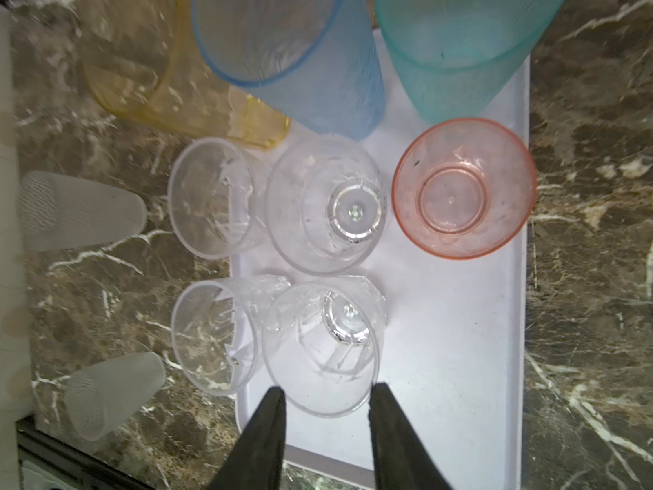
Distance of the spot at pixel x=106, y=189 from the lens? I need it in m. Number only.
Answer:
0.321
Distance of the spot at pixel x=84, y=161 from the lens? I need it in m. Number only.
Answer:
0.406
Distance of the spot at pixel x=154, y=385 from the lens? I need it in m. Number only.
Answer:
0.353
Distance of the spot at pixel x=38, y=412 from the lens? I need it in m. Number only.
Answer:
0.501
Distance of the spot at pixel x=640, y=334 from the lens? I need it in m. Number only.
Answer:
0.189
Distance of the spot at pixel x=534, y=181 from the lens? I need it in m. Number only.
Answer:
0.139
